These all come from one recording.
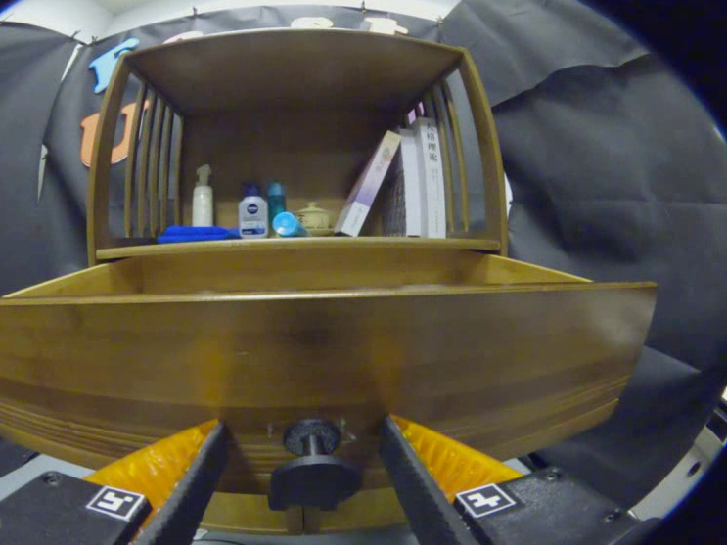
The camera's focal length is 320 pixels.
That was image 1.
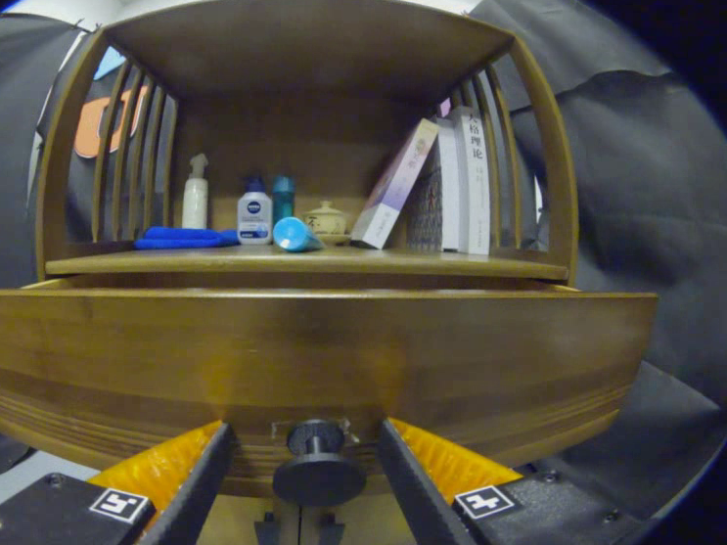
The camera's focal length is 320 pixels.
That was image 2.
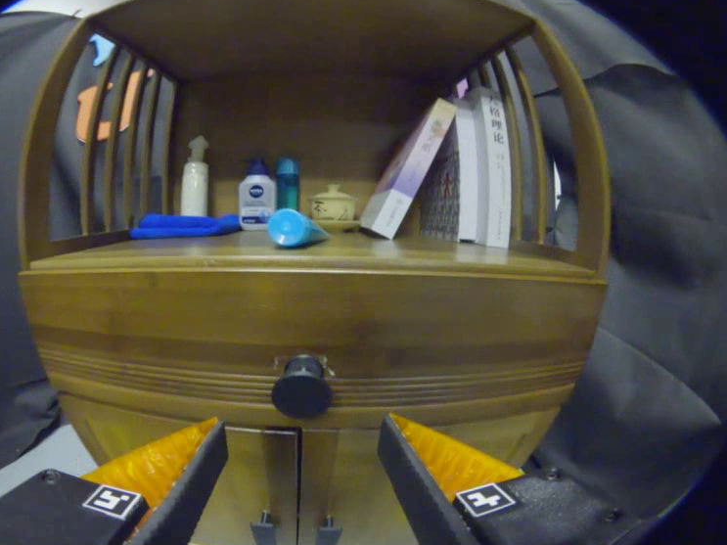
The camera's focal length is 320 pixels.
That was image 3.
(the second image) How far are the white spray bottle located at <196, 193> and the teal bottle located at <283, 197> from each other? 0.157 m
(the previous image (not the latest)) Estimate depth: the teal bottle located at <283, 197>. 0.522 m
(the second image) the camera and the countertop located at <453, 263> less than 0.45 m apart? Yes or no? yes
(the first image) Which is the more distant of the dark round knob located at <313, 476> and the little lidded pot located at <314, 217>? the little lidded pot
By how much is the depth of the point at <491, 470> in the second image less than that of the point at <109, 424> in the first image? 0.027 m
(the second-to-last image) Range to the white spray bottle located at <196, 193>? 0.484 m
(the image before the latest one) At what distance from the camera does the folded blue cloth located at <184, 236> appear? 0.395 m
